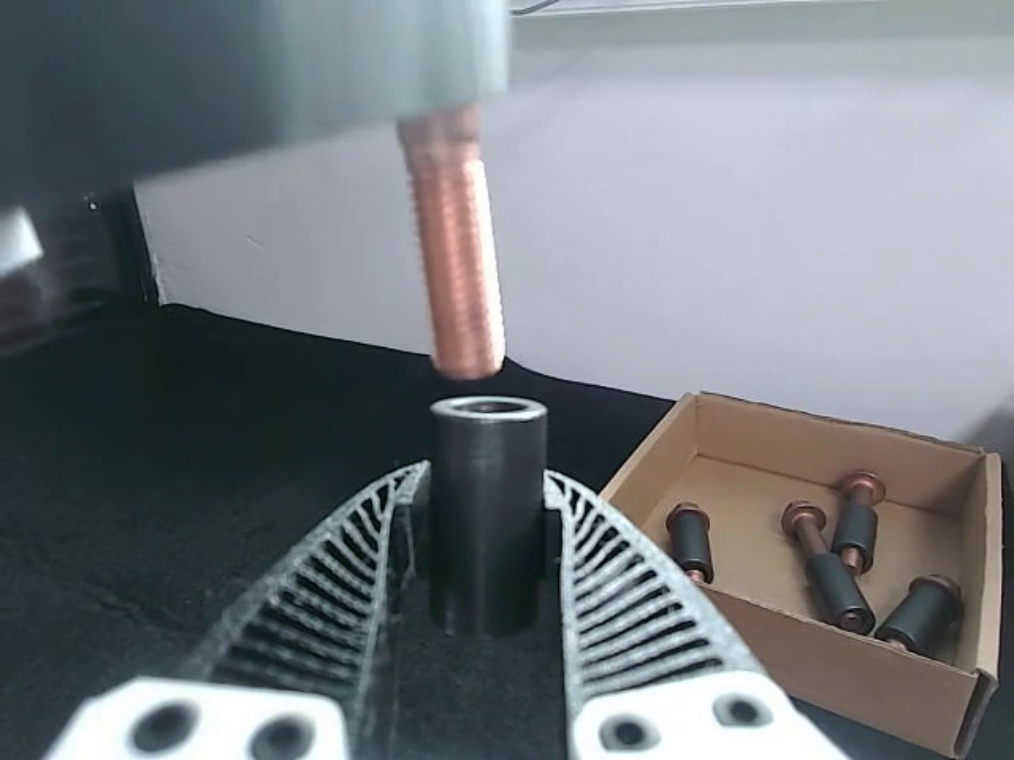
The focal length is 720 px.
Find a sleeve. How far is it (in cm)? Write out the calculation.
Pixel: (488, 513)
Edge pixels: (426, 517), (547, 517)
Apparent size = 547 - 426 = 121 px
Real size ≈ 2.1 cm
Depth = focal length * real size / apparent size = 720 * 2.1 / 121 = 12.5 cm
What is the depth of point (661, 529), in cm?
36.0
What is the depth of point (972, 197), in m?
0.370
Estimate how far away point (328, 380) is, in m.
0.546
